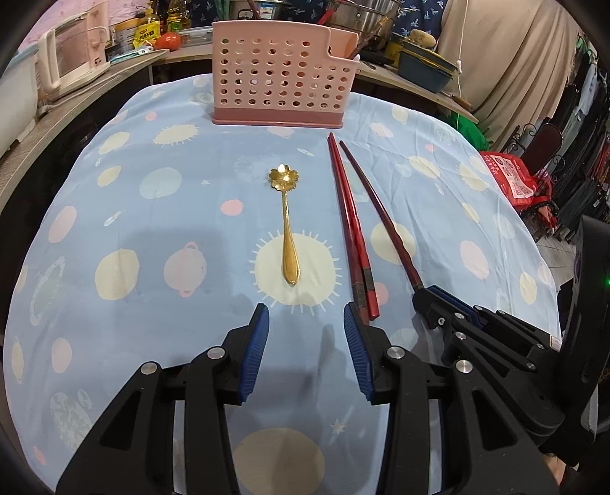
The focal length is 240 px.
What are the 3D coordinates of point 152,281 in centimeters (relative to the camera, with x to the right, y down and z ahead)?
(-11.2, 2.5, 14.4)

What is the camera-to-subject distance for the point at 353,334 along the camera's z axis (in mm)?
103

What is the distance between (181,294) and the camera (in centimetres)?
14.4

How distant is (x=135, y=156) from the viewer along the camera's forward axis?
8.35 inches

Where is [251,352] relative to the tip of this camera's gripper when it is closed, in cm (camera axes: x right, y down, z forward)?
(-2.1, 0.7, -4.6)

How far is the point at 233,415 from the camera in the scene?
0.11m

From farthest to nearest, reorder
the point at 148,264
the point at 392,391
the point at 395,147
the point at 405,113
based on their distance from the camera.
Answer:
the point at 405,113 → the point at 395,147 → the point at 148,264 → the point at 392,391

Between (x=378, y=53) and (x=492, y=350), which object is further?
(x=378, y=53)

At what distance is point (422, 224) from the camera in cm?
22.0

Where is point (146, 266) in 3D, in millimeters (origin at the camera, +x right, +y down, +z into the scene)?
(-121, 15, 149)

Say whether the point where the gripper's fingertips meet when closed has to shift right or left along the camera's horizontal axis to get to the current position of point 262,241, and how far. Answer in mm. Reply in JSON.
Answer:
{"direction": "left", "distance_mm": 33}

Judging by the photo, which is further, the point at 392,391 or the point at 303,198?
the point at 303,198

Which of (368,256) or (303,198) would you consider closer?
(368,256)

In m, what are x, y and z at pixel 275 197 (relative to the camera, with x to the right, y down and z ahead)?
(-0.027, -0.045, 0.207)

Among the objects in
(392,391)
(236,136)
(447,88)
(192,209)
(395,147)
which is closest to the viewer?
(392,391)

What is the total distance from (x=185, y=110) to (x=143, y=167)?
14.3cm

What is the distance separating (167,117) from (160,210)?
198mm

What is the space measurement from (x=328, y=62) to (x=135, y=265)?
0.29 meters

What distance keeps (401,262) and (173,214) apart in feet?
0.66

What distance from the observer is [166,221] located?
6.84 inches

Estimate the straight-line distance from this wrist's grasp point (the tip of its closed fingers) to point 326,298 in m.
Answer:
0.04

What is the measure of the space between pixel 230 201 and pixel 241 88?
16.2 centimetres

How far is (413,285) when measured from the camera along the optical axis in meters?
0.18

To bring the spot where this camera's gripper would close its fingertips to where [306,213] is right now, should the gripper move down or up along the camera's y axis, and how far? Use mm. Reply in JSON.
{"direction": "up", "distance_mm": 65}

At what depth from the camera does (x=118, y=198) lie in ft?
0.57

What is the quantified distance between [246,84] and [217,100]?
0.151ft

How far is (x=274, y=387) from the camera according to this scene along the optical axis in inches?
4.83
